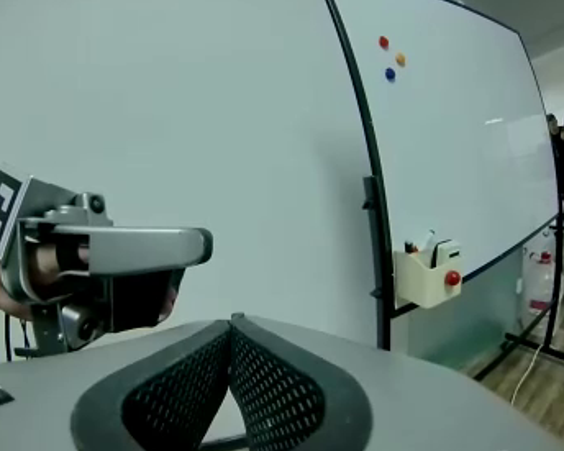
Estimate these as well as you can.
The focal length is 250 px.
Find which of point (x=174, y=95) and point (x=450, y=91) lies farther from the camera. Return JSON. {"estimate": "point (x=174, y=95)"}
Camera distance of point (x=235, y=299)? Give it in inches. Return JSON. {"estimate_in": 35.1}
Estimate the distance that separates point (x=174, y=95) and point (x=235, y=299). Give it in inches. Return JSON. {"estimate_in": 30.8}
